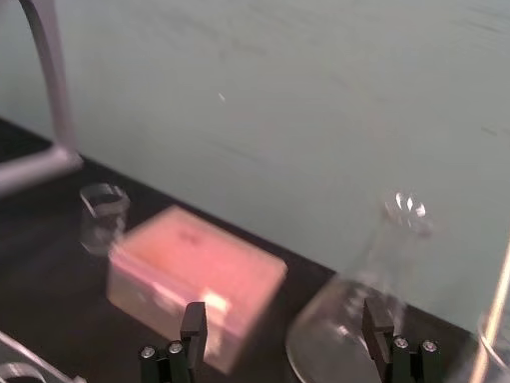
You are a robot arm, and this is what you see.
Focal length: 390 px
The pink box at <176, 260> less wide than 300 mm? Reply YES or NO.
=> YES.
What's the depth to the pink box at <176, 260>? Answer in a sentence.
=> I'd estimate 303 mm.
